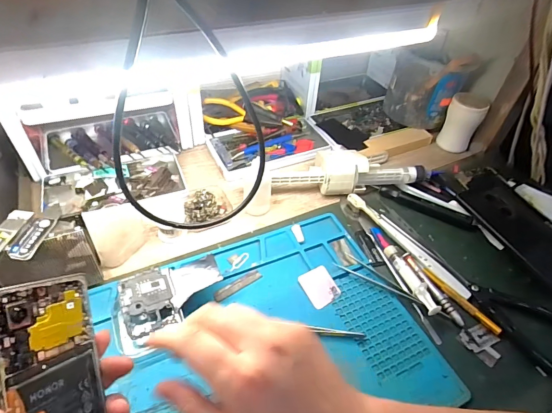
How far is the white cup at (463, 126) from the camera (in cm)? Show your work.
Opposite edges: (475, 94), (448, 152)
Real span across the line of sight ≈ 10.4 cm
Span in the image = sqrt((475 - 448)^2 + (152 - 94)^2) = 64 px
Focal length ≈ 360 px
Depth = focal length * real span / span in the image = 360 * 10.4 / 64 = 58.5 cm
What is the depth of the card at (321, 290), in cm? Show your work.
Opposite edges: (308, 271), (330, 303)
Real span across the line of sight ≈ 4.3 cm
Span in the image = sqrt((330 - 308)^2 + (303 - 271)^2) = 39 px
Depth = focal length * real span / span in the image = 360 * 4.3 / 39 = 39.7 cm
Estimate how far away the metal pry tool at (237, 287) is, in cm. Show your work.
Opposite edges: (214, 299), (259, 272)
Real span across the line of sight ≈ 5.8 cm
Span in the image = sqrt((259 - 214)^2 + (299 - 272)^2) = 52 px
Depth = focal length * real span / span in the image = 360 * 5.8 / 52 = 40.2 cm
